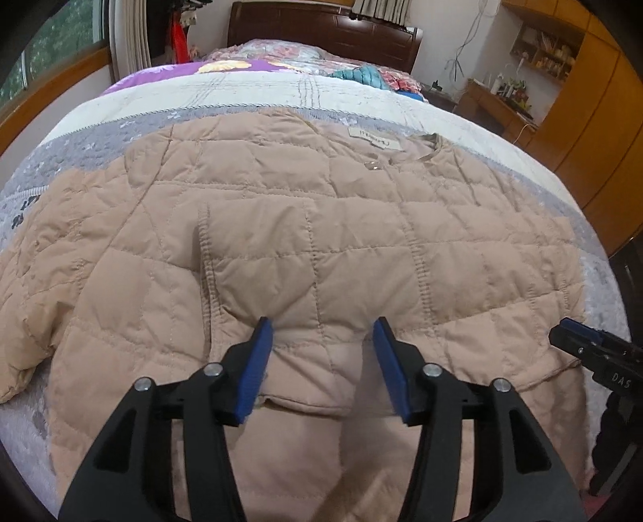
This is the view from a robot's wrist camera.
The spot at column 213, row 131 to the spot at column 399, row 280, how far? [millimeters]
Around 236 mm

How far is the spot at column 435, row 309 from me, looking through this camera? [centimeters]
Around 14.0 cm

